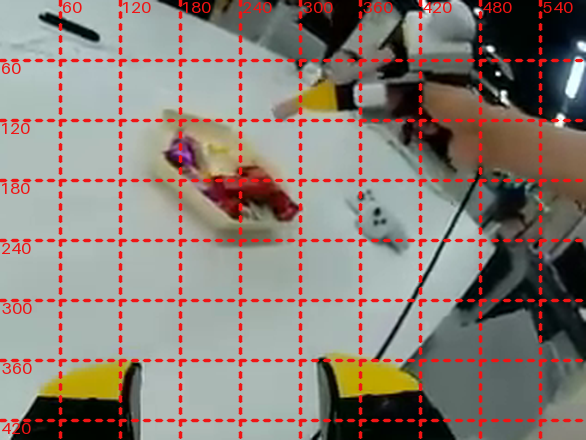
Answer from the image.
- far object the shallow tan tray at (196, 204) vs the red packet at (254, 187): the red packet
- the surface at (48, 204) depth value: 28.4cm
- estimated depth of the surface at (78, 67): 46.4cm
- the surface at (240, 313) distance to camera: 35.7cm
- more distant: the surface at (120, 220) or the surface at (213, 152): the surface at (213, 152)
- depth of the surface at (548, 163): 29.8cm
